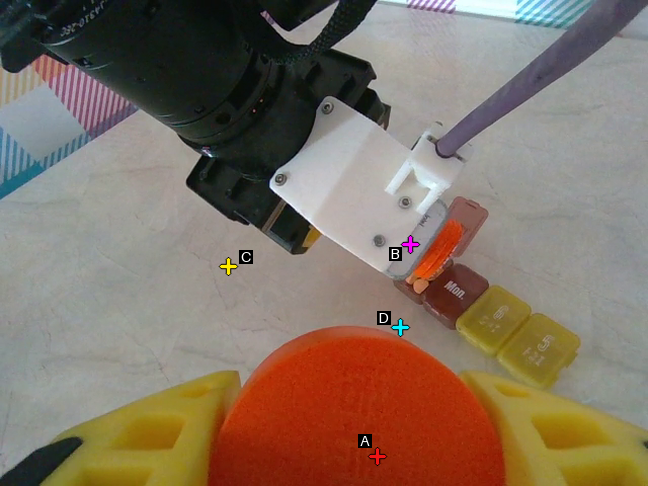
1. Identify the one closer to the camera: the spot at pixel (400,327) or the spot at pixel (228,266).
the spot at pixel (400,327)
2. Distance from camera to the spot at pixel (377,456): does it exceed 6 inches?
no
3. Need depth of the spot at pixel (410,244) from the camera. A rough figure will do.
7 inches
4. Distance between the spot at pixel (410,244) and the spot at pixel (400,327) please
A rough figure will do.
5 inches
